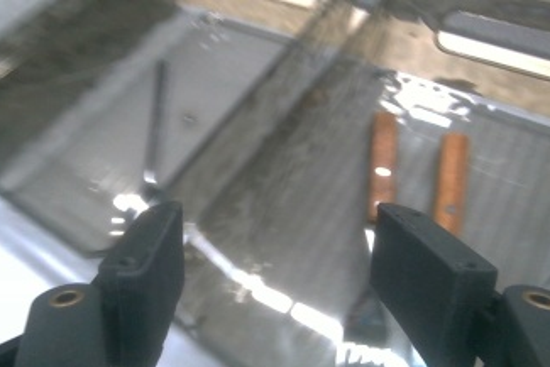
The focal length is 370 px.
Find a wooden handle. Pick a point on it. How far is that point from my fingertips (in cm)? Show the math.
Where the fingertips would meet: at (273, 224), depth ~ 11.2 cm
Wooden handle: at (456, 141), depth ~ 24.5 cm
Ahead = object depth - fingertip depth = 24.5 - 11.2 = 13.3 cm
Right of the fingertips ~ 13.3 cm
Down from the fingertips ~ -4.8 cm
Total distance = sqrt(ahead**2 + right**2 + down**2) = sqrt(13.3**2 + 13.3**2 + (-4.8)**2) = 19.4 cm
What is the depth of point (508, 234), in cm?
21.7
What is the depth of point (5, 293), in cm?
22.9
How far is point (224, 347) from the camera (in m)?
0.20
